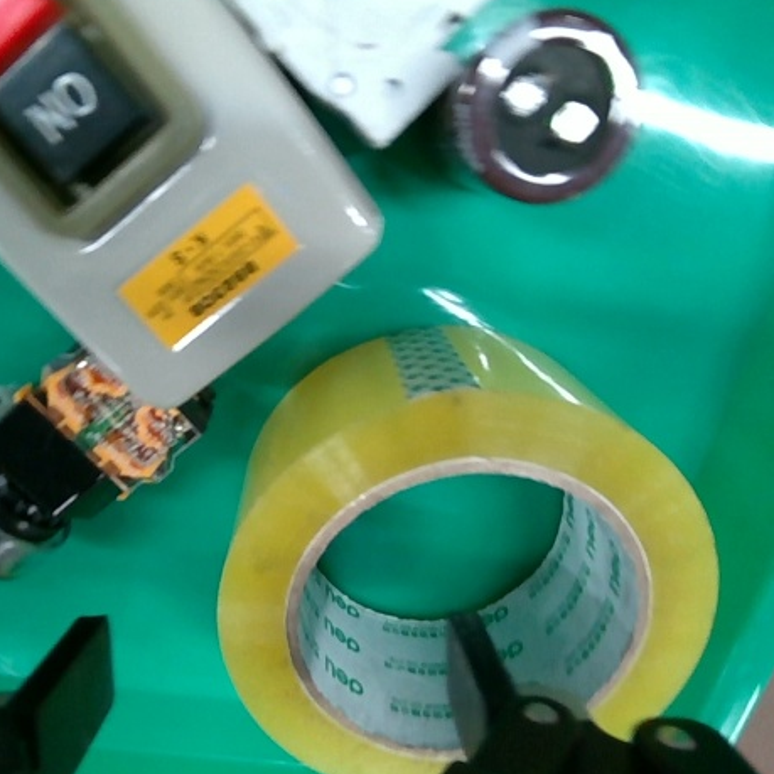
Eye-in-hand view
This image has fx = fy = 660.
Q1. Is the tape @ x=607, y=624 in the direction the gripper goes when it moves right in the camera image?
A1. yes

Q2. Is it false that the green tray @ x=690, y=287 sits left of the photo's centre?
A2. yes

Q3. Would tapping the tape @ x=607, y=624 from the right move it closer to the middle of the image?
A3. yes

